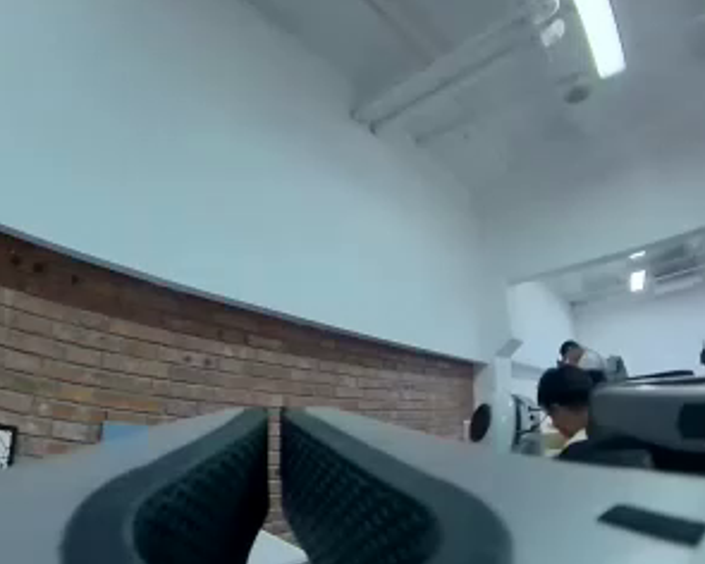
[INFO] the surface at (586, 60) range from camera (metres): 2.13
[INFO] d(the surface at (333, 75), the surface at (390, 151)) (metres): 0.68
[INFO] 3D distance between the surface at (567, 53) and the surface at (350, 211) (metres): 1.90
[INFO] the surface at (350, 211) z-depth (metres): 1.92
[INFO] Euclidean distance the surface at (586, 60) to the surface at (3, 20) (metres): 3.27
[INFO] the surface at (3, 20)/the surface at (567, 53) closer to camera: surface at (3, 20)
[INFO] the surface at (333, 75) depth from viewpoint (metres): 2.14
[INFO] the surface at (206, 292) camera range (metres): 1.17
